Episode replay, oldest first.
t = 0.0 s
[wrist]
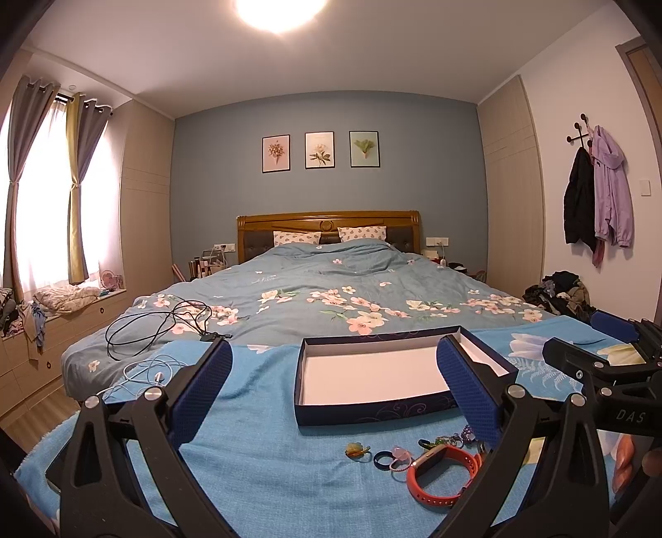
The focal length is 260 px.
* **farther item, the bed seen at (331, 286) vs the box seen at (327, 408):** bed
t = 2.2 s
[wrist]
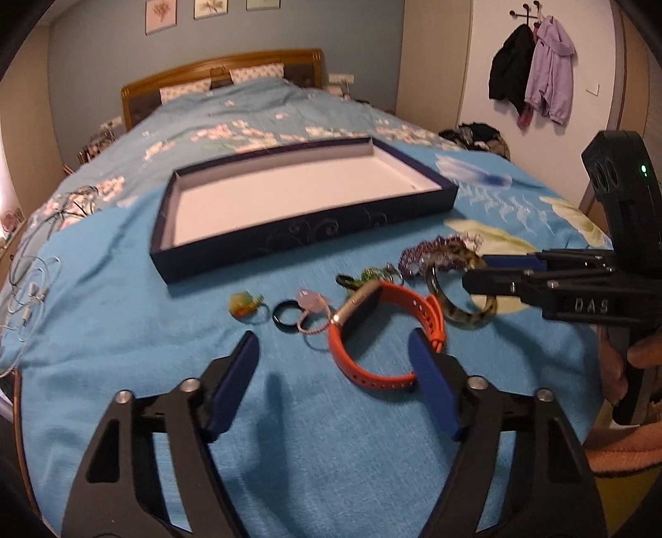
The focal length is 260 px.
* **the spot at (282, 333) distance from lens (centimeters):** 15
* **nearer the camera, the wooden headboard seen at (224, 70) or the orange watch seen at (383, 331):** orange watch
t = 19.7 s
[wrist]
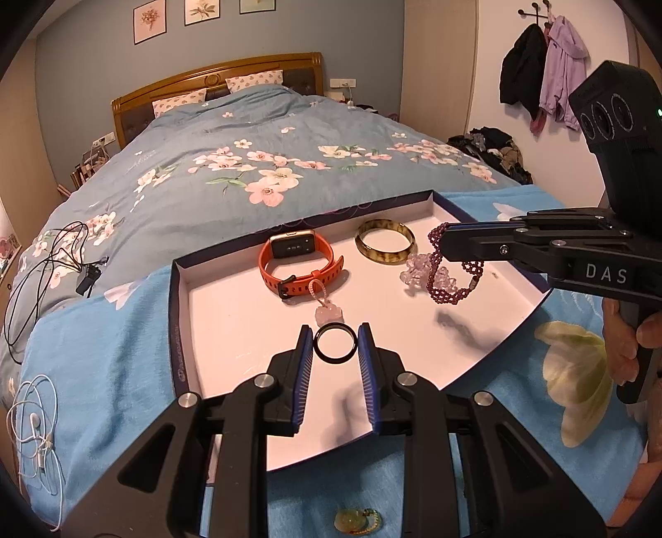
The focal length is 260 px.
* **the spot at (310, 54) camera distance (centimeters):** 156
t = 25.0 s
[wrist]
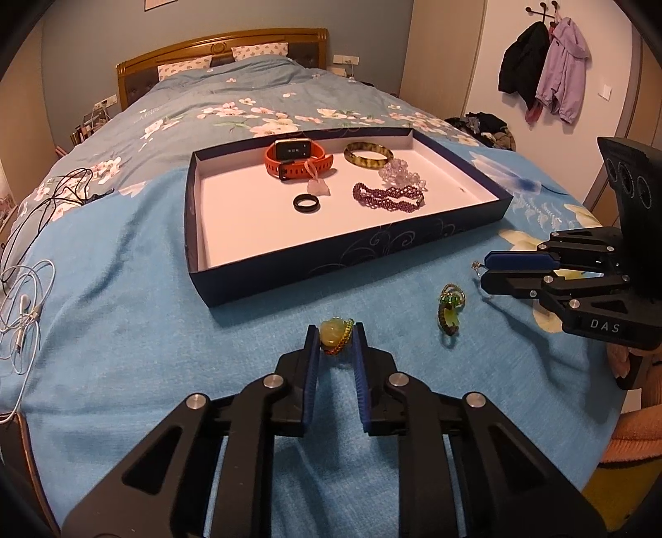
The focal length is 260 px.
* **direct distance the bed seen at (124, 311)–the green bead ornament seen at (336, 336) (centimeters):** 14
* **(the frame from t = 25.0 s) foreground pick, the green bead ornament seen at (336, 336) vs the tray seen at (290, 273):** green bead ornament
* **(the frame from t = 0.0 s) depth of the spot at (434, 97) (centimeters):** 222
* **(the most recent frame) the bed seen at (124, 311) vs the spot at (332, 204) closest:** bed seen at (124, 311)
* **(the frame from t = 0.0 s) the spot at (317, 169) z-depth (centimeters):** 240
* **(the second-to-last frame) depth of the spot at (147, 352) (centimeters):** 16
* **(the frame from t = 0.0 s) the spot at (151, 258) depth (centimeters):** 219
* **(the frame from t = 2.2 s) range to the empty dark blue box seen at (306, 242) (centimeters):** 21
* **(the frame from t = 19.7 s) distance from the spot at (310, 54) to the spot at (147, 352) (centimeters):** 232
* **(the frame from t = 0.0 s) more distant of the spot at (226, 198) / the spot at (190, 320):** spot at (226, 198)
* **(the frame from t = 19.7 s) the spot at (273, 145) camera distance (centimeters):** 76
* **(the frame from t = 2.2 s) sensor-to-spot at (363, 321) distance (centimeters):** 16
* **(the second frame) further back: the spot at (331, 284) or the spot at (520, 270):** spot at (331, 284)
